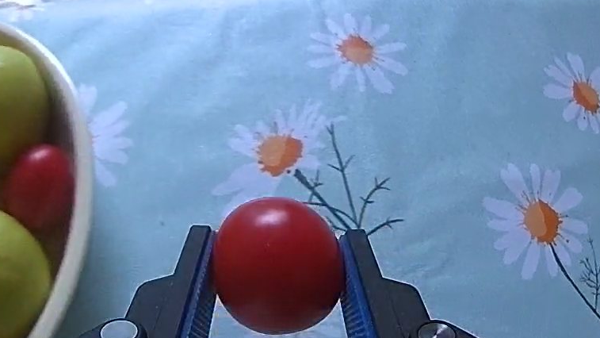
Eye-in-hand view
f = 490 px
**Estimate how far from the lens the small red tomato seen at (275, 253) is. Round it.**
The depth is 10 centimetres.

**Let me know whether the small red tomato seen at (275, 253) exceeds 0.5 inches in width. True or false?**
true

